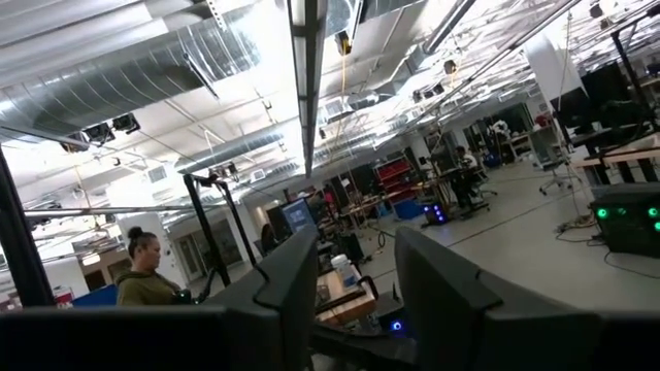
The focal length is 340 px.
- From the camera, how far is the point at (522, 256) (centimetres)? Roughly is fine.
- 353 centimetres.
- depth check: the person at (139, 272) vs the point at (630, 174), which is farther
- The point at (630, 174).
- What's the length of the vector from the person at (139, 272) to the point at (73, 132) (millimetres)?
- 1480 millimetres.
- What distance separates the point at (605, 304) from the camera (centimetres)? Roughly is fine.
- 231 centimetres.
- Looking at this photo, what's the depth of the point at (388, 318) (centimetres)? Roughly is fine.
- 241 centimetres.
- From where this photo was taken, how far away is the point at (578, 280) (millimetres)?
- 2705 millimetres.
